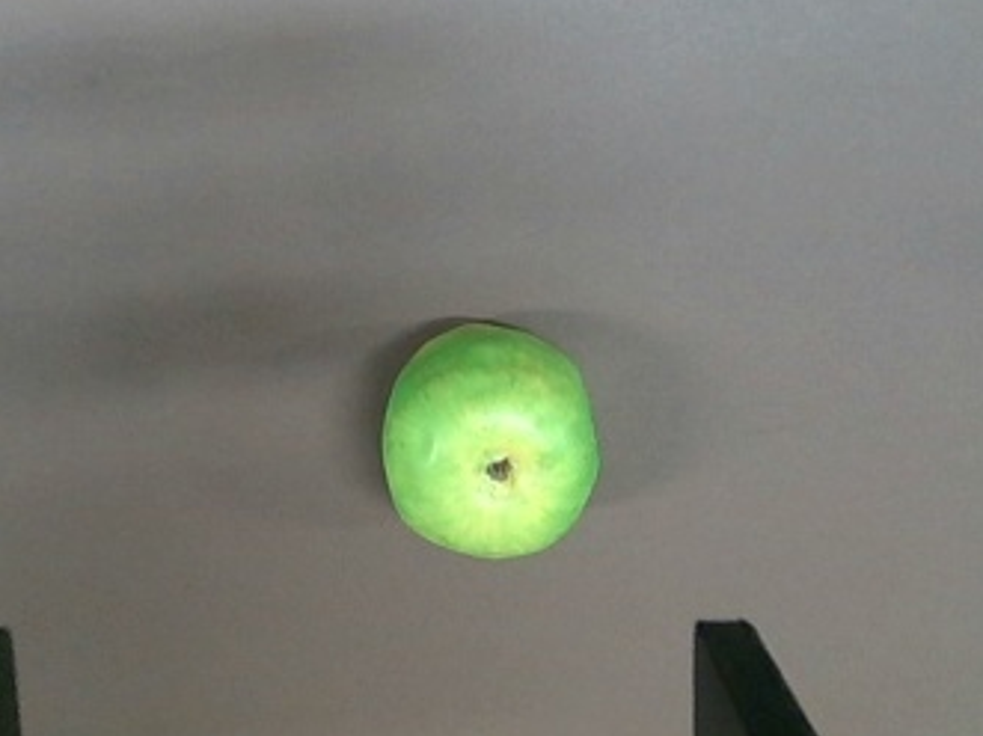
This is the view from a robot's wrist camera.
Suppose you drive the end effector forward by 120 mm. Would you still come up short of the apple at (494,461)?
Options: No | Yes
Yes
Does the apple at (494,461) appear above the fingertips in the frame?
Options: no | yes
yes
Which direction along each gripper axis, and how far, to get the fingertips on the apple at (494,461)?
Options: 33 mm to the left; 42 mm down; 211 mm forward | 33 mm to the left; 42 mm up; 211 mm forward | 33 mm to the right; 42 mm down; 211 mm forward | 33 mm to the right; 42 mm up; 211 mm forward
33 mm to the right; 42 mm down; 211 mm forward
